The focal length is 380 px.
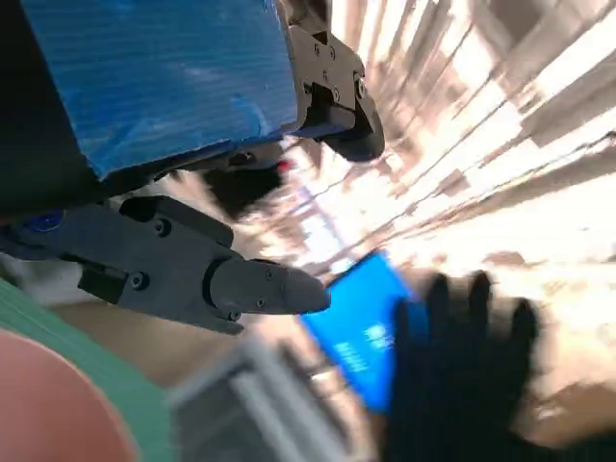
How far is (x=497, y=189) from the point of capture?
12.431 ft

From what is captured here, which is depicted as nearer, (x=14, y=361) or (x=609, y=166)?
(x=14, y=361)

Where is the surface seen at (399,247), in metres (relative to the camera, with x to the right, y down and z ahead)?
(1.313, 0.203, 5.329)

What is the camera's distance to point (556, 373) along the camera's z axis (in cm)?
417.6

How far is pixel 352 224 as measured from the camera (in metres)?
5.22

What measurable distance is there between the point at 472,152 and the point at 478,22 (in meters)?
1.31

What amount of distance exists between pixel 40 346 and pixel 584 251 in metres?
3.90

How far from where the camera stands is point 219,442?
40.10 inches

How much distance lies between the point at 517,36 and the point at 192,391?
3024 mm

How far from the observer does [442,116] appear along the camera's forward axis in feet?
12.81

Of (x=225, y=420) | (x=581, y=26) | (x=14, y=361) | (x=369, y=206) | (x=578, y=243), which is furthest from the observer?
(x=369, y=206)

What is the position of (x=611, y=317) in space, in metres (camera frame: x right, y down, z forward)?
(2.676, 0.735, 3.280)

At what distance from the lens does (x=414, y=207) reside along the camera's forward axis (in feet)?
17.32

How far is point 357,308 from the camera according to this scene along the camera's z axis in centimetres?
120.0

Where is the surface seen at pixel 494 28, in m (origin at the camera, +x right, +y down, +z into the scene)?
(1.393, -1.524, 2.776)

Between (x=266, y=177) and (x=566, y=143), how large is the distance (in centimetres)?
237.6

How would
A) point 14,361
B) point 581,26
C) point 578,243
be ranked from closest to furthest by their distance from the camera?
point 14,361 < point 581,26 < point 578,243

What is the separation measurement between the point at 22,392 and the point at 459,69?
374.7cm

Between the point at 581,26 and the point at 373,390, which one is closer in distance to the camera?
the point at 373,390

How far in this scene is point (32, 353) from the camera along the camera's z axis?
0.832 feet

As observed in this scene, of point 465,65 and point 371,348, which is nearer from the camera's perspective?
point 371,348

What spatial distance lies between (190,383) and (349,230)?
4.28m

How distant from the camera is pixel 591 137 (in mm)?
2593
